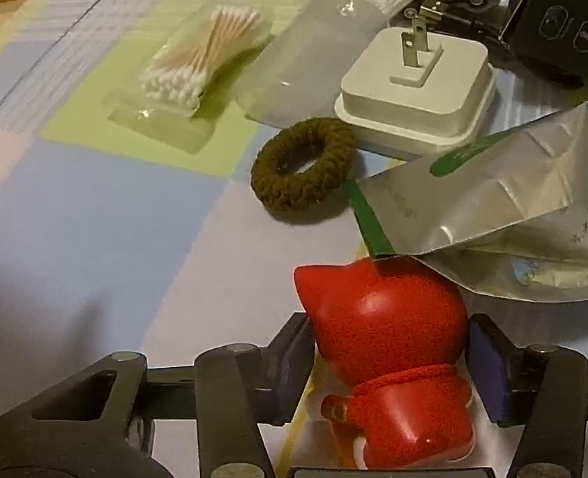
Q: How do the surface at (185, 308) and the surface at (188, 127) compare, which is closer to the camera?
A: the surface at (185, 308)
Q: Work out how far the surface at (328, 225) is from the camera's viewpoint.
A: ~21 cm
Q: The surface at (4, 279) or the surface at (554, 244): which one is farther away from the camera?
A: the surface at (4, 279)
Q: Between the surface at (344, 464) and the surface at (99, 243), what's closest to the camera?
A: the surface at (344, 464)
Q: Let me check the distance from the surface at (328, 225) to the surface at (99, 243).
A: ~11 cm
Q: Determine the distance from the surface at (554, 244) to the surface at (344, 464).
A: ~9 cm
